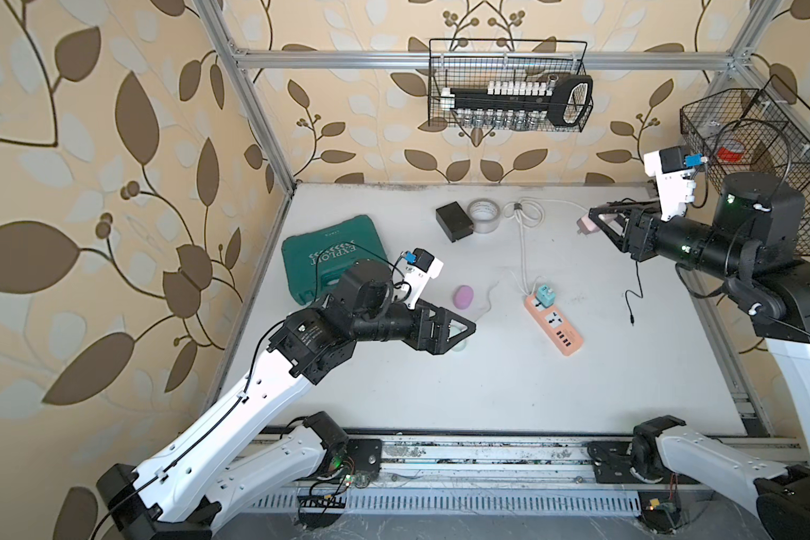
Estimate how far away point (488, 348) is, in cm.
89.9
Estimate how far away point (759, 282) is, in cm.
39.5
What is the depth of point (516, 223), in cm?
109.8
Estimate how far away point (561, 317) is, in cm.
91.5
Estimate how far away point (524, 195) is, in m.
1.208
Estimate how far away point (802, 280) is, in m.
0.378
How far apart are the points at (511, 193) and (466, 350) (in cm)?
53.0
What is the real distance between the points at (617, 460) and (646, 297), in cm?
31.1
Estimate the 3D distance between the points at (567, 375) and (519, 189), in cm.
56.4
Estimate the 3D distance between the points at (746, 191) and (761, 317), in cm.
12.6
